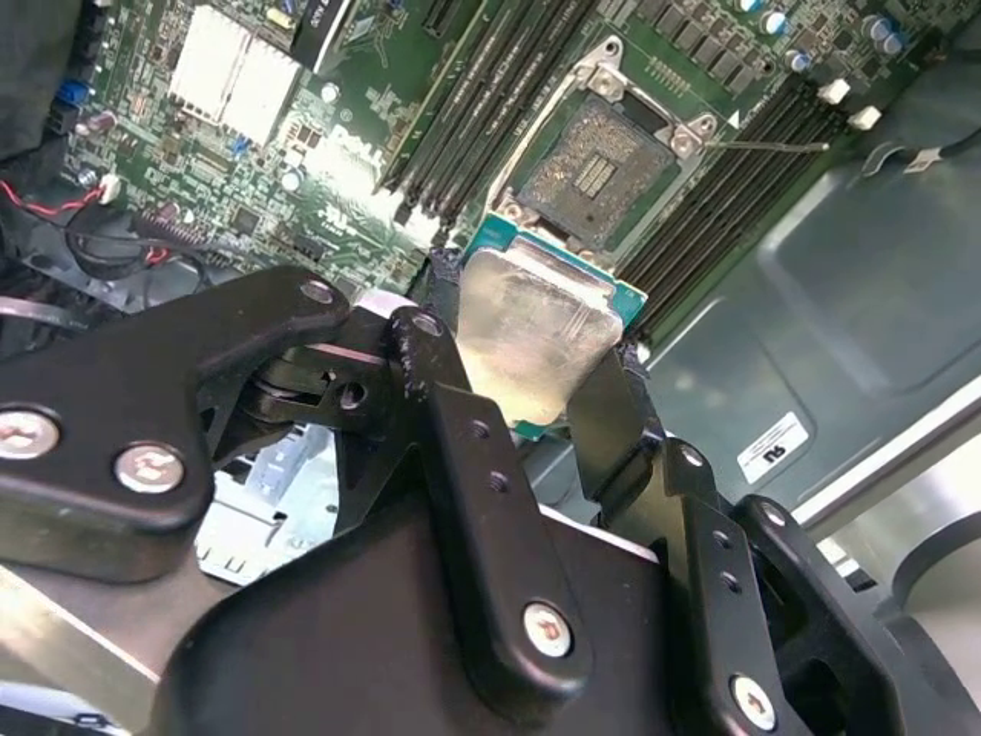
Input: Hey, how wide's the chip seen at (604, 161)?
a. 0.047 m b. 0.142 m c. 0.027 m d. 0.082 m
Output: a.
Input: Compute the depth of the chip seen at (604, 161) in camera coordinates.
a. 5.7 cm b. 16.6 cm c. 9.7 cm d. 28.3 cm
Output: d.
